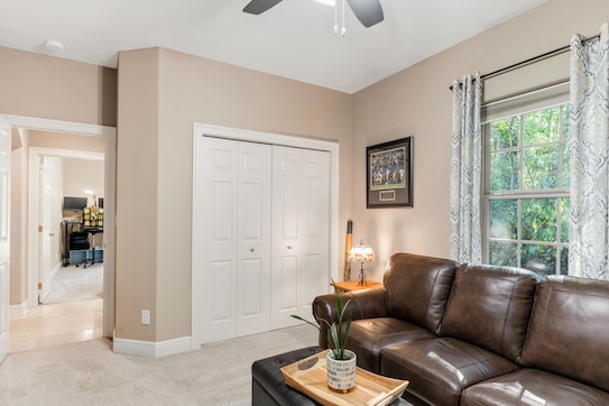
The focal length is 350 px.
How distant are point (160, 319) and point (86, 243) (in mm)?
6536

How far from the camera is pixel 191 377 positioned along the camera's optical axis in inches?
108

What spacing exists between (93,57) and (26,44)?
50cm

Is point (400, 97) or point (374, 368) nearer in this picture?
point (374, 368)

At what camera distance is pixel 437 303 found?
2498mm

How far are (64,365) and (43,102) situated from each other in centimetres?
237

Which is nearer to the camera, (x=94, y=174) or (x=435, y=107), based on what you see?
(x=435, y=107)

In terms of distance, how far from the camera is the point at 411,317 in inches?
104

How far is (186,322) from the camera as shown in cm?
335

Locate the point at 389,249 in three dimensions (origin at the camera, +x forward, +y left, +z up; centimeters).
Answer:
(372, -92, -50)

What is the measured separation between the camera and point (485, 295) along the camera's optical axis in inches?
87.1

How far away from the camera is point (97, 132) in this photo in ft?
11.8

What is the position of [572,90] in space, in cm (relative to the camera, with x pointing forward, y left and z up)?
(214, -168, 71)

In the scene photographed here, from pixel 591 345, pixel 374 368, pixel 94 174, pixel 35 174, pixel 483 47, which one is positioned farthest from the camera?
pixel 94 174

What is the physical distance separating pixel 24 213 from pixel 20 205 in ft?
0.36

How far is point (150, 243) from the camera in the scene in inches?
128

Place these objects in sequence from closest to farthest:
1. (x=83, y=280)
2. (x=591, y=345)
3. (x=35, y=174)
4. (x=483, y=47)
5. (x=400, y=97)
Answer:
(x=591, y=345) → (x=483, y=47) → (x=400, y=97) → (x=35, y=174) → (x=83, y=280)

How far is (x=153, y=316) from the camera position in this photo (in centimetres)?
321

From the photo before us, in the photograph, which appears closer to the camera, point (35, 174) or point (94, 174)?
point (35, 174)

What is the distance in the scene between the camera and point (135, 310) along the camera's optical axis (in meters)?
3.23

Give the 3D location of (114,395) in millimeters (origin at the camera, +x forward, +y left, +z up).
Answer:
(2478, 1324, -1350)

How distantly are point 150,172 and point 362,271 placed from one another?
2.30 metres

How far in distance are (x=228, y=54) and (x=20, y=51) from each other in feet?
6.13
